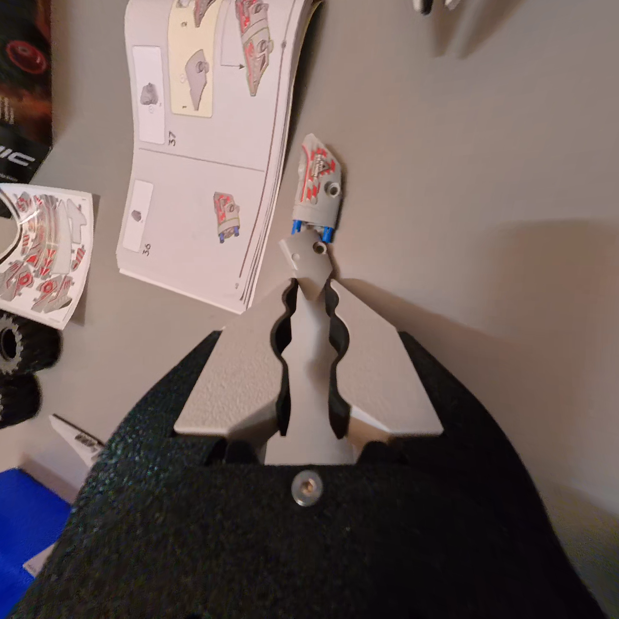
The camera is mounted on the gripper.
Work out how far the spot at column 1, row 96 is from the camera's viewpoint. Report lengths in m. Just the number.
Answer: 0.204
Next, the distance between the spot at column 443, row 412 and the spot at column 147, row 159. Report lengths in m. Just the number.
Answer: 0.247
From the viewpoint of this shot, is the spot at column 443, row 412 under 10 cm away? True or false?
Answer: True
